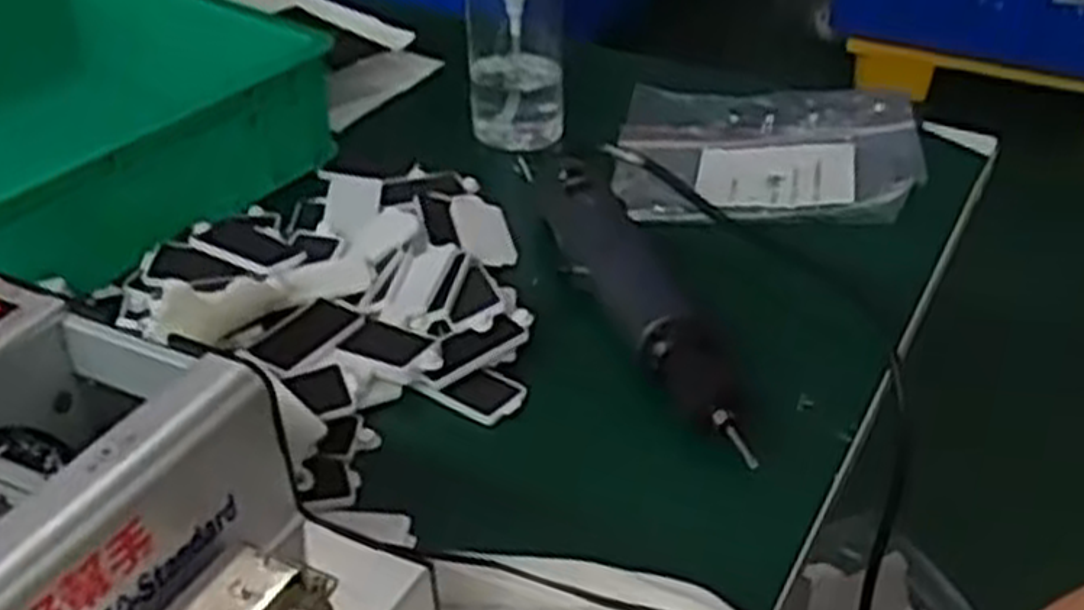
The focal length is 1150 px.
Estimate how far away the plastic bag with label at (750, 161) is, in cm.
77.0
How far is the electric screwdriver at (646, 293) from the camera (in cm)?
61.6
